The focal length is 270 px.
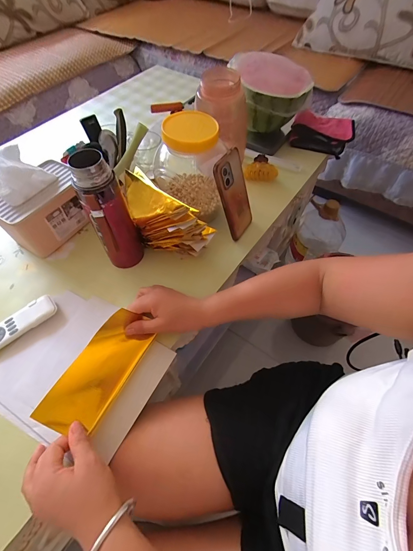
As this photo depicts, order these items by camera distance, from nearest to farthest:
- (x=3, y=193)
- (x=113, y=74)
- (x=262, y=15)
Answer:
1. (x=3, y=193)
2. (x=113, y=74)
3. (x=262, y=15)

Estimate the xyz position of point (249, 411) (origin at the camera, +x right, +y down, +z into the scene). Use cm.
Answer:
(6.6, 20.7, 41.1)

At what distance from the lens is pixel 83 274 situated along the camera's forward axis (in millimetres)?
519

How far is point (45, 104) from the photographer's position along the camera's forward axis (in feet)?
3.717

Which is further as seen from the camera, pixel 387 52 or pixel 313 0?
pixel 313 0

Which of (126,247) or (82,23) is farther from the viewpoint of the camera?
(82,23)

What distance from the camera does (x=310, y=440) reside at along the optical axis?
1.015ft

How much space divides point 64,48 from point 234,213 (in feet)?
4.755

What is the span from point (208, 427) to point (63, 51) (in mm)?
1698

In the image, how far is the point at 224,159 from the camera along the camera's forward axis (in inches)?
18.00

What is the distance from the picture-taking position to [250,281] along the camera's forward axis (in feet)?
1.396

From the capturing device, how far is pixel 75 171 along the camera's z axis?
36.0 cm

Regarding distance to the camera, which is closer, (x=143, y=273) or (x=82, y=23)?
(x=143, y=273)

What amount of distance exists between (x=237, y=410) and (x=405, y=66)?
1523 millimetres

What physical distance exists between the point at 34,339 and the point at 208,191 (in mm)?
431

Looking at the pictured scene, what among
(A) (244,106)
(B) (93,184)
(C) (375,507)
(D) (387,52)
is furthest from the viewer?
(D) (387,52)

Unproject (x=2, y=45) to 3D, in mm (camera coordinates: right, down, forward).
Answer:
(-954, -1079, 1260)

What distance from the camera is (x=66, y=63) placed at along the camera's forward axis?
116.0 cm

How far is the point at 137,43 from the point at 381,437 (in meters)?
1.706

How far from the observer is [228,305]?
1.366 feet

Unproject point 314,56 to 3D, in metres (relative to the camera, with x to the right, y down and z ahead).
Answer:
(0.499, -1.008, 1.239)

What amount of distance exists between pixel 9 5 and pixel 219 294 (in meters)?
1.768

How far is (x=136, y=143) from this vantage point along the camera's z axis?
52.0cm
